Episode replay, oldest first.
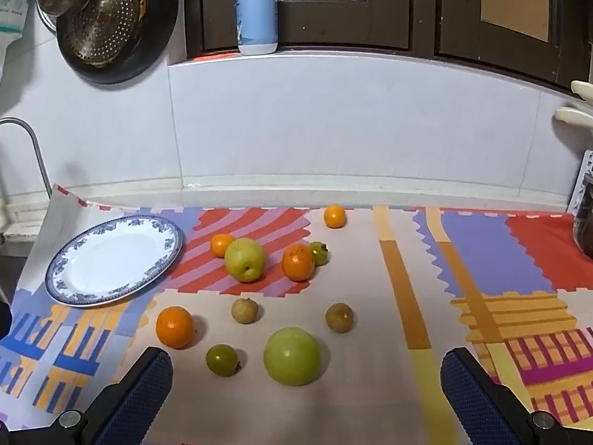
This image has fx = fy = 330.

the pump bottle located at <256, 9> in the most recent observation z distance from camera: 35.7cm
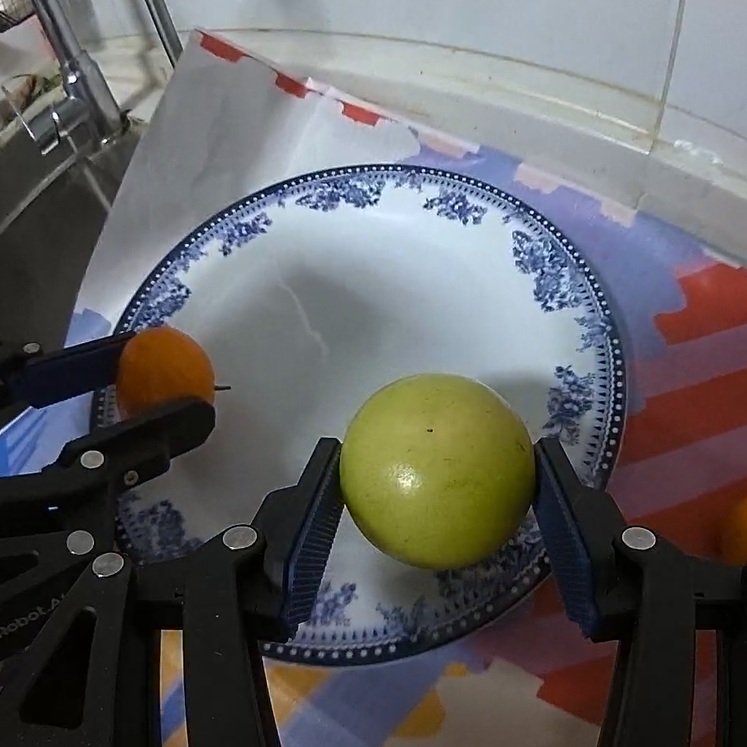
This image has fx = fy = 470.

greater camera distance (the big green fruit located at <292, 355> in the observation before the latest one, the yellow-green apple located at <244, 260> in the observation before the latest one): the yellow-green apple
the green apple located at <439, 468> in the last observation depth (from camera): 9.3cm
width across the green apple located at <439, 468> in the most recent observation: 4.6cm
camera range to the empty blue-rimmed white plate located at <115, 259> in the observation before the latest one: 41.4cm
